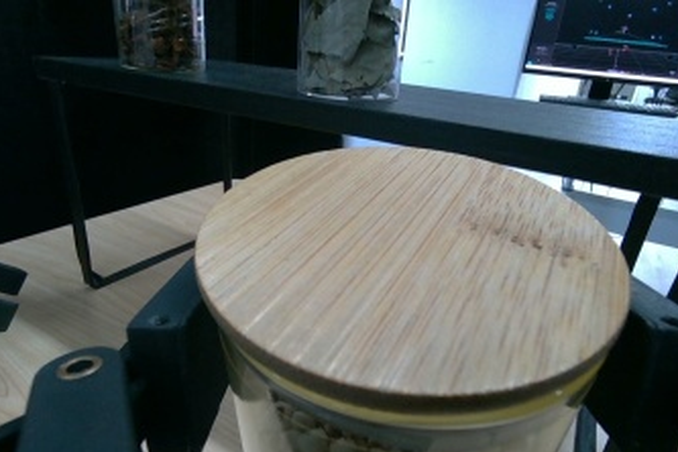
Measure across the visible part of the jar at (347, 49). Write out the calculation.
Physical size ≈ 5.9 cm
Endpoints: (300, 49), (402, 49)
Apparent size = 402 - 300 = 102 px
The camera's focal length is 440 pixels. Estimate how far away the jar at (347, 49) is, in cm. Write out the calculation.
Depth = focal length × physical size / apparent size = 440 × 5.9 / 102 = 25.5 cm
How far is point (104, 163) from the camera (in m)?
1.34
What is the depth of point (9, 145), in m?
1.12
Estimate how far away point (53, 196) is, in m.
1.24
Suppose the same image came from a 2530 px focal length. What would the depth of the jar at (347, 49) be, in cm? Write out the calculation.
Depth = focal length × physical size / apparent size = 2530 × 5.9 / 102 = 146.3 cm
